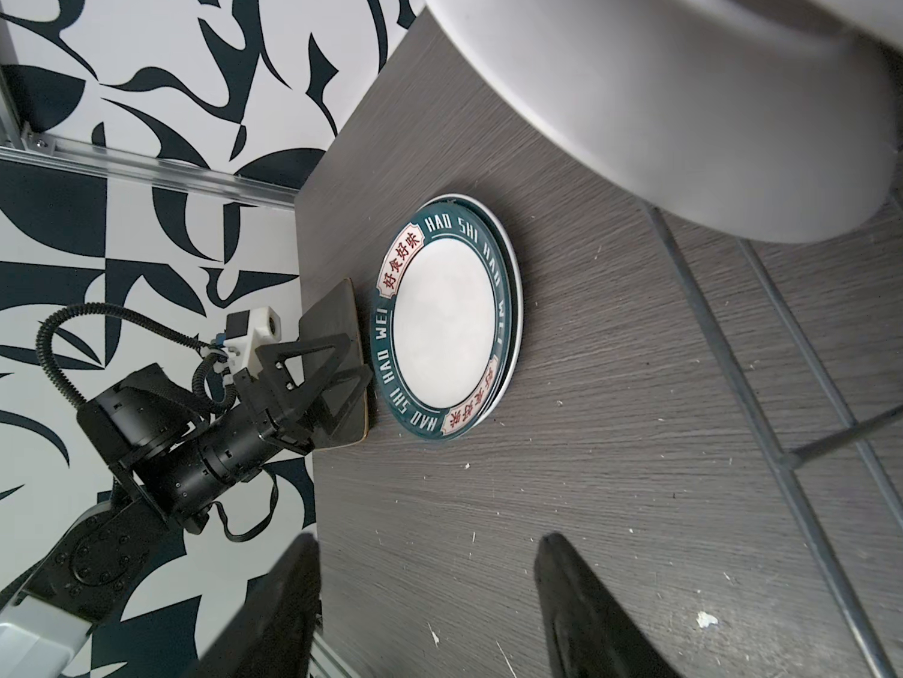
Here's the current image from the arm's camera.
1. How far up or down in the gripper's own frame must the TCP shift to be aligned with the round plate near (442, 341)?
Down 10.2cm.
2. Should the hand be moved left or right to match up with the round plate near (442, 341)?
Right.
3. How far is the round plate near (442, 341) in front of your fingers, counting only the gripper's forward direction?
Roughly 27.6cm.
